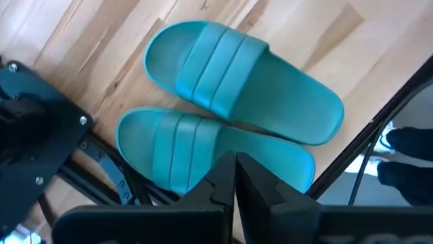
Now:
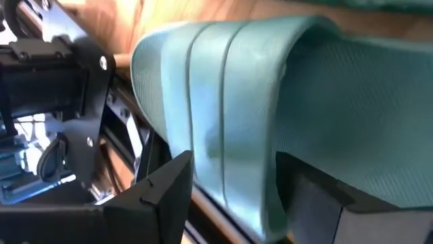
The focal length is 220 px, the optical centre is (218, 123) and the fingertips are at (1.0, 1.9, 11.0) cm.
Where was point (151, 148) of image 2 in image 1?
[128, 176]
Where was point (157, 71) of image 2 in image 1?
[140, 130]
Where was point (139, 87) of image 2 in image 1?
[123, 139]
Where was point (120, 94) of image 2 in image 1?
[95, 142]
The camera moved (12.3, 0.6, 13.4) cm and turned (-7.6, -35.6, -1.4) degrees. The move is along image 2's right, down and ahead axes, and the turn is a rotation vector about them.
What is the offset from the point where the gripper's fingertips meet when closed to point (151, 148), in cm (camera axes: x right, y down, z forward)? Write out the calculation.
Same point in image 1: (128, 176)
Lens distortion: small
Corrected for the turn = (128, 176) rotated by (7.6, 35.6, 1.4) degrees = (270, 143)
Disparity in x = 270 − 151 = 119 px
Pixels from centre = 270 − 218 = 52 px
Depth = (focal length × move right − pixels from centre × move ahead) ÷ disparity = (220 × 12.3 − 52 × 13.4) ÷ 119 = (2706 − 696.8) ÷ 119 = 2009.2 ÷ 119 = 16.9 cm
Right of the camera = (x − centre x) × depth ÷ focal length = (151 − 218) × 16.9 ÷ 220 = -5.1 cm
Down from the camera = (y − centre y) × depth ÷ focal length = (148 − 123) × 16.9 ÷ 220 = 1.9 cm
From the fingertips = (right, down, depth) − fingertips = (-5.1, 1.9, 16.9) − (1.0, 1.9, 11.0) = (-6.1, 0.0, 5.9) cm
Would closing now pinch that exact spot? no
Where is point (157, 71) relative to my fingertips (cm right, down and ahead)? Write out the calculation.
Same point in image 1: (140, 130)
Lens distortion: small
Corrected for the turn = (140, 130) rotated by (7.6, 35.6, 1.4) degrees = (282, 100)
Disparity in x = 282 − 157 = 125 px
Pixels from centre = 282 − 218 = 64 px
Depth = (focal length × move right − pixels from centre × move ahead) ÷ disparity = (220 × 12.3 − 64 × 13.4) ÷ 125 = (2706 − 857.6) ÷ 125 = 1848.4 ÷ 125 = 14.8 cm
Right of the camera = (x − centre x) × depth ÷ focal length = (157 − 218) × 14.8 ÷ 220 = -4.1 cm
Down from the camera = (y − centre y) × depth ÷ focal length = (71 − 123) × 14.8 ÷ 220 = -3.5 cm
From the fingertips = (right, down, depth) − fingertips = (-4.1, -3.5, 14.8) − (1.0, 1.9, 11.0) = (-5.1, -5.4, 3.8) cm
Would closing now pinch that exact spot? no
